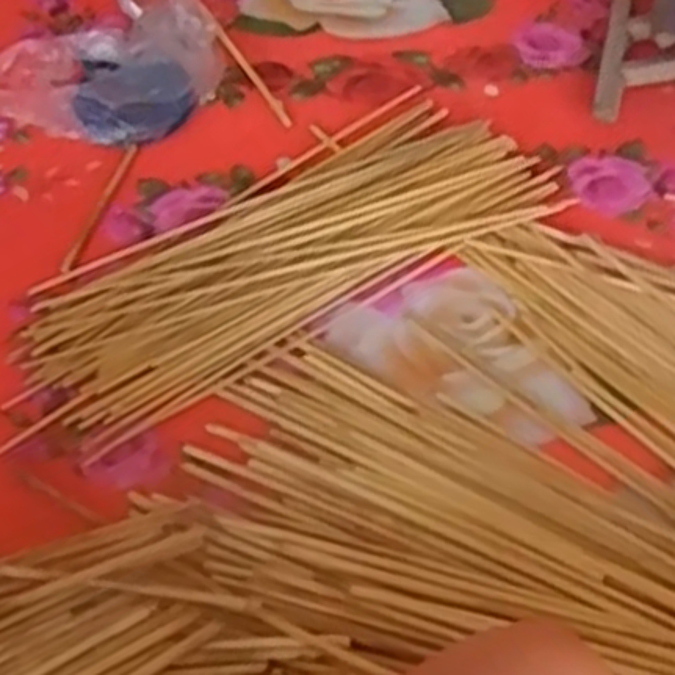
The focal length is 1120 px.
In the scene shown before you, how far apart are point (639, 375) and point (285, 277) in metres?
0.39

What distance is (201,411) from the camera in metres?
1.13

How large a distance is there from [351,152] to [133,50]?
0.994ft

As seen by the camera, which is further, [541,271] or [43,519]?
[541,271]

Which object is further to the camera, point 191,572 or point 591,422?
point 591,422

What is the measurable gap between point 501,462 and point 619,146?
0.52m

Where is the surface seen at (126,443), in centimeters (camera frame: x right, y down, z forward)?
(-21.0, 10.6, 111.2)

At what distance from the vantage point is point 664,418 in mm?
1156

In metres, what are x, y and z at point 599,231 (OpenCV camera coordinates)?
(0.307, -0.125, 1.320)

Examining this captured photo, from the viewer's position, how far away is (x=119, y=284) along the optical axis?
1223 mm

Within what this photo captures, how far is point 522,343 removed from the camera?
1.22 m

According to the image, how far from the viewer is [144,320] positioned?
3.904 ft

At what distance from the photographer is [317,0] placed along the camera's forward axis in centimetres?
160.3

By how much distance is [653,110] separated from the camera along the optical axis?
4.742ft

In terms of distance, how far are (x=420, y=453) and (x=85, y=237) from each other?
46.9 centimetres

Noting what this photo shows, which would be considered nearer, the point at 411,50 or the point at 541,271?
the point at 541,271

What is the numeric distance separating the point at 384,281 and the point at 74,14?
657 mm

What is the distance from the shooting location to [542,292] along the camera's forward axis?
125.3cm

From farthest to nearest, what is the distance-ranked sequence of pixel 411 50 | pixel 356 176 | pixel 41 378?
pixel 411 50 > pixel 356 176 > pixel 41 378

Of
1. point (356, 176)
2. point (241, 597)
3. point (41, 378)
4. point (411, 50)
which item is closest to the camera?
point (241, 597)

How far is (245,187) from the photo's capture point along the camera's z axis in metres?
1.34

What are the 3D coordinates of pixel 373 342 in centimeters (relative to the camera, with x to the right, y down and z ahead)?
(3.9, 0.5, 120.3)

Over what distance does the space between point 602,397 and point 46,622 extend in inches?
23.38
